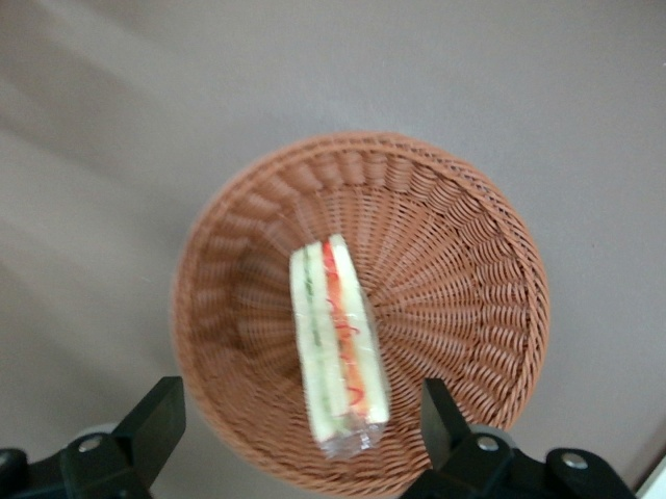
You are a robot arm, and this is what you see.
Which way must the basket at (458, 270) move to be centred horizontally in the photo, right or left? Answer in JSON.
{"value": "left"}

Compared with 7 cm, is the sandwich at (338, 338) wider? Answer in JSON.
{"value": false}

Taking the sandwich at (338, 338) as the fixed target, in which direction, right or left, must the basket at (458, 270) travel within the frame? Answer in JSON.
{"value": "left"}

